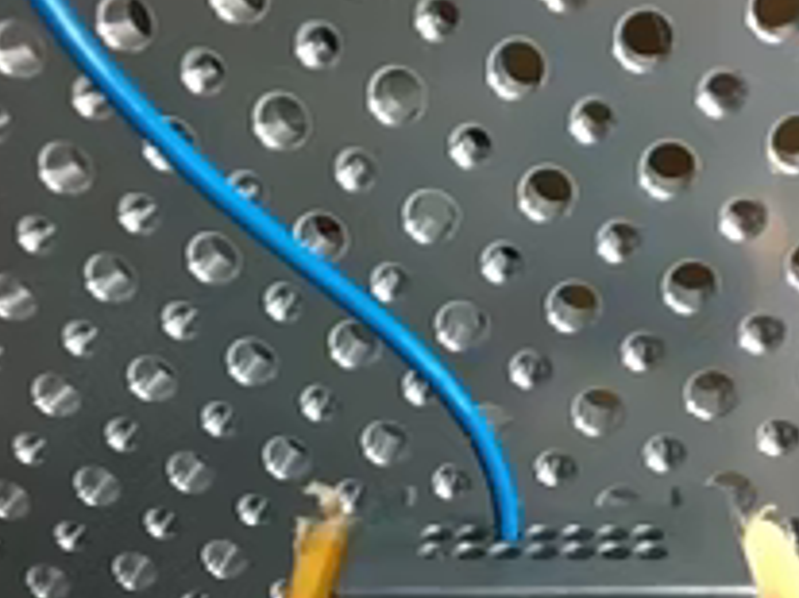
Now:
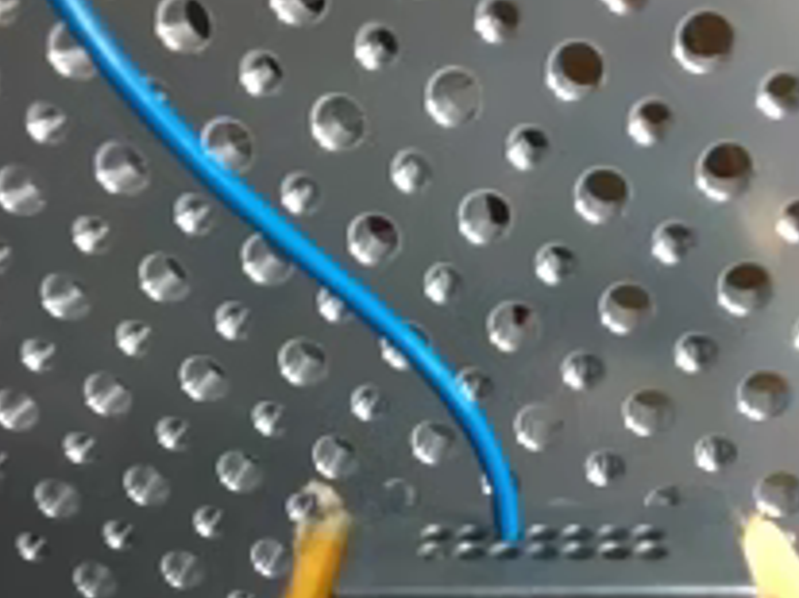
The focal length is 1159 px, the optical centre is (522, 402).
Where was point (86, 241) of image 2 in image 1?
[32, 241]
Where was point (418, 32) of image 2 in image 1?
[359, 31]
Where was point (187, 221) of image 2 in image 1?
[131, 221]
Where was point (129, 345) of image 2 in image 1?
[76, 345]
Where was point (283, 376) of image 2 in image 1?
[232, 376]
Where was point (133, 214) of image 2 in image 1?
[77, 213]
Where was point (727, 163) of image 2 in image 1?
[670, 163]
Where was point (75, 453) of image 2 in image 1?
[25, 454]
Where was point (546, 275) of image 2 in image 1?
[492, 275]
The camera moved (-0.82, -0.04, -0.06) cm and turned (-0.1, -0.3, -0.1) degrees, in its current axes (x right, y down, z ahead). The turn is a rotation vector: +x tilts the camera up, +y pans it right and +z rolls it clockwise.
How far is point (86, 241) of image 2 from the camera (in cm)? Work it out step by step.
Same point in image 1: (32, 241)
Lens distortion: small
Corrected for the turn = (32, 241) rotated by (0.1, 0.3, 0.1) degrees = (39, 238)
Disparity in x = 39 - 86 = -47 px
Pixels from centre = 39 - 522 = -483 px
Depth = (focal length × move right - pixels from centre × move ahead) / disparity = (1159 × (-0.82) - (-483) × (-0.06)) / (-47) = (-950.38 - 28.98) / (-47) = -979.36 / (-47) = 20.8 cm
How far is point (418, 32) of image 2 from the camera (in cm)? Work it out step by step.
Same point in image 1: (359, 31)
Lens distortion: small
Corrected for the turn = (359, 31) rotated by (0.1, 0.3, 0.1) degrees = (366, 29)
Disparity in x = 366 - 418 = -52 px
Pixels from centre = 366 - 522 = -156 px
Depth = (focal length × move right - pixels from centre × move ahead) / disparity = (1159 × (-0.82) - (-156) × (-0.06)) / (-52) = (-950.38 - 9.36) / (-52) = -959.74 / (-52) = 18.5 cm
